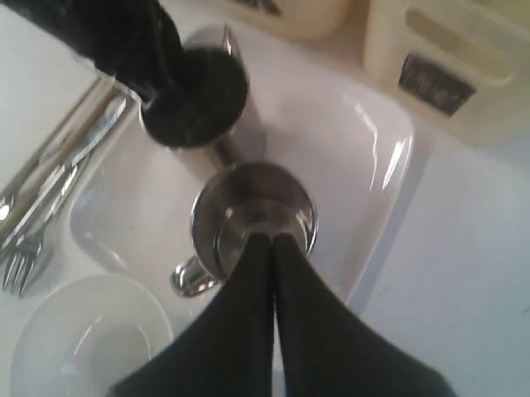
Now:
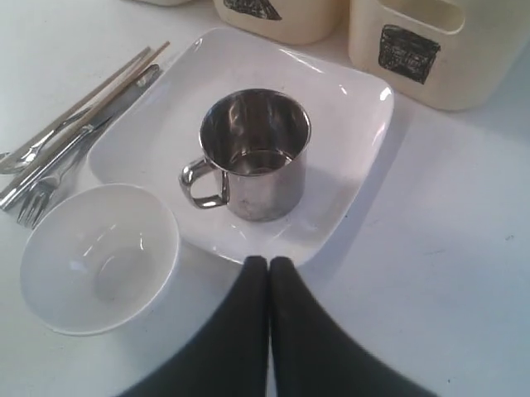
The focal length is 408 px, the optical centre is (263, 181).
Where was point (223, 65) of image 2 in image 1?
hidden
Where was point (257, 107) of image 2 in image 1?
[252, 176]
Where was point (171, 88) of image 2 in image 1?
hidden
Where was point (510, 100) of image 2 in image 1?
out of view
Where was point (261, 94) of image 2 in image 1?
[256, 168]
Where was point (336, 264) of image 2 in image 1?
hidden
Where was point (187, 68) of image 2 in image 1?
hidden
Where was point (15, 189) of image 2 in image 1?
out of view
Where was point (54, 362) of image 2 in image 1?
out of view
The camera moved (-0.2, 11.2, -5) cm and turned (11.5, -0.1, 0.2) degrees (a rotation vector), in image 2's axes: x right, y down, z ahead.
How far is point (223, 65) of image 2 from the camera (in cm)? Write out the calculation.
Same point in image 1: hidden, so can't triangulate
Estimated depth ≈ 45.6 cm
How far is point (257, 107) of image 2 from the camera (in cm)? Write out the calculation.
Same point in image 1: (252, 176)
Lens distortion: small
Without the rotation = (252, 176) rotated by (-11.5, 0.1, -0.2) degrees = (253, 259)
Parallax in y = 259 - 107 = 152 px
Pixels from centre = 259 - 181 = 78 px
Depth = (focal length × move down - pixels from centre × move ahead) / parallax = (408 × 11.2 - 78 × (-5)) / 152 = (4569.6 - (-390)) / 152 = 4959.6 / 152 = 32.6 cm
